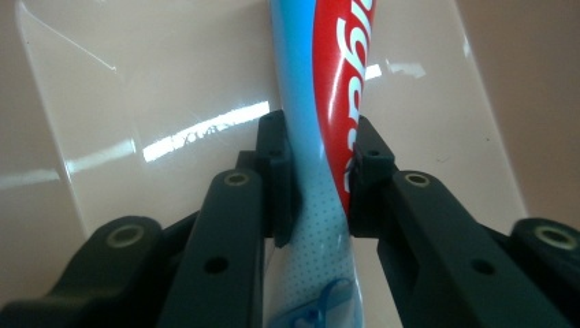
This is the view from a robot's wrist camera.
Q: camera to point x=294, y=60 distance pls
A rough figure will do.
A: It's roughly 9 cm from the lens.
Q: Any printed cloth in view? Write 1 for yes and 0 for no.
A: 0
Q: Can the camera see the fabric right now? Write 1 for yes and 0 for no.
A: 0
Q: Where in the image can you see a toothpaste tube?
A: x=322, y=103
